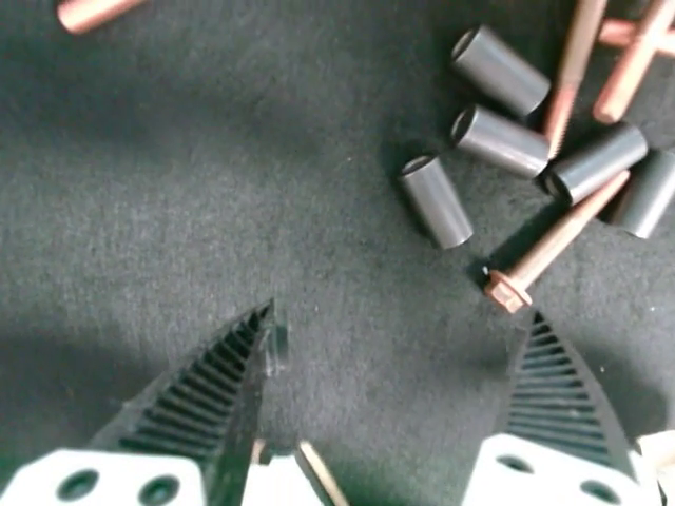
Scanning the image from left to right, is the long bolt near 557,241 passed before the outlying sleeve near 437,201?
no
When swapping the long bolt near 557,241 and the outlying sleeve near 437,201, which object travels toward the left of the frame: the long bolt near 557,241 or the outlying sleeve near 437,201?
the long bolt
